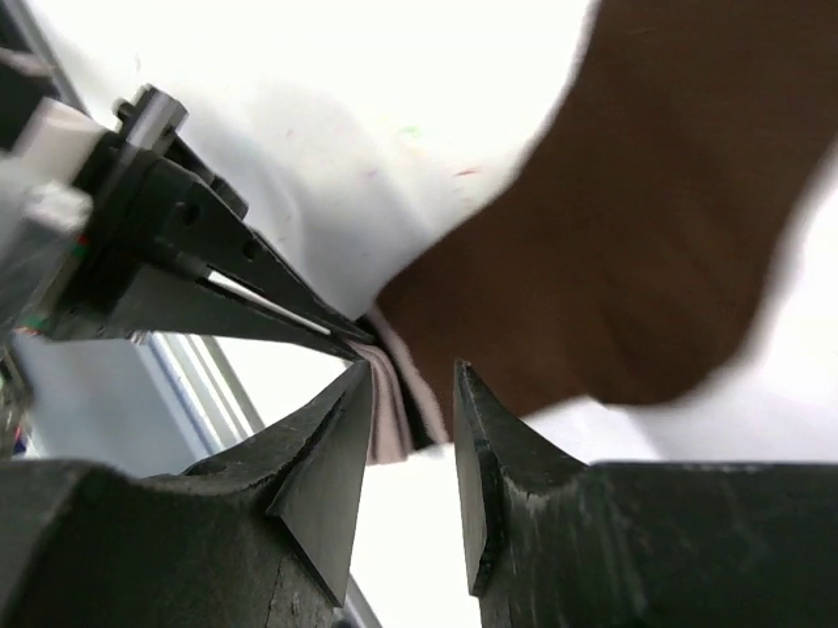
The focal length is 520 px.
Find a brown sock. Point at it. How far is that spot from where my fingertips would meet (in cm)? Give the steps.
Where the fingertips would meet: at (411, 375), depth ≈ 14.9 cm
Brown sock: at (606, 281), depth ≈ 17.9 cm
Forward = object depth - fingertip depth = 17.9 - 14.9 = 3.0 cm
Right of the fingertips ≈ 6.7 cm
Down from the fingertips ≈ -2.9 cm
Distance = √(forward² + right² + down²) = √(3.0² + 6.7² + (-2.9)²) = 7.9 cm
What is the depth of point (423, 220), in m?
0.221
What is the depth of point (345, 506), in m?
0.114
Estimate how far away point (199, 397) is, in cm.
38.0
